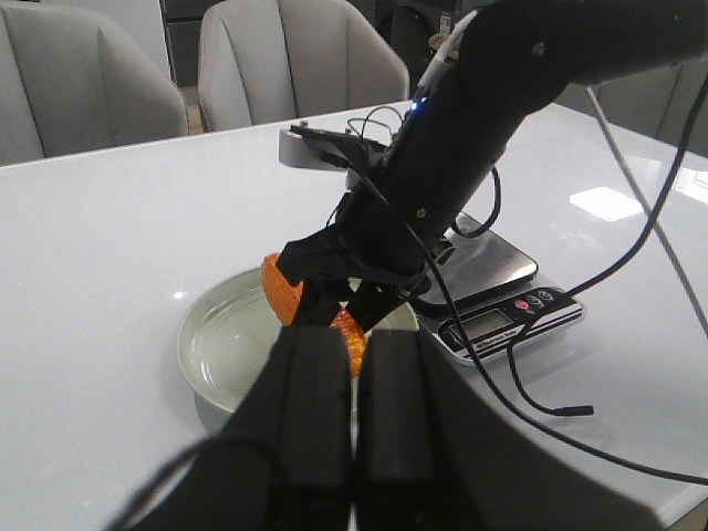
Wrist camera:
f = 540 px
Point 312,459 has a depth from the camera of seven centimetres.
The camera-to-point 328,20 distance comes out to one hundred twenty-five centimetres.
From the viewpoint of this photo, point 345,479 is seven centimetres away.
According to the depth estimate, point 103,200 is seventy centimetres from the camera.
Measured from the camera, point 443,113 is thirty centimetres away.
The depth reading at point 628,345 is forty-nine centimetres.
